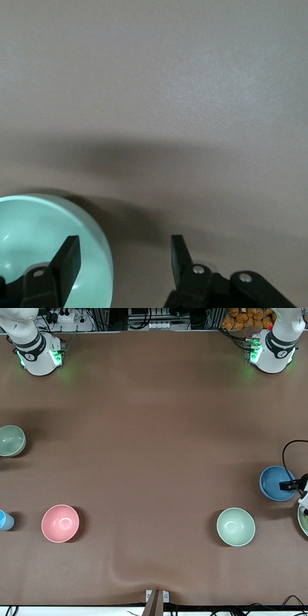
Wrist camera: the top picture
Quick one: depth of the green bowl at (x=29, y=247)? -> Roughly 9.2 in from the viewpoint.
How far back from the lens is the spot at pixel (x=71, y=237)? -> I'd say 5.8 in.
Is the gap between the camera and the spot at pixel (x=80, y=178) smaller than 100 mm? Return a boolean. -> False
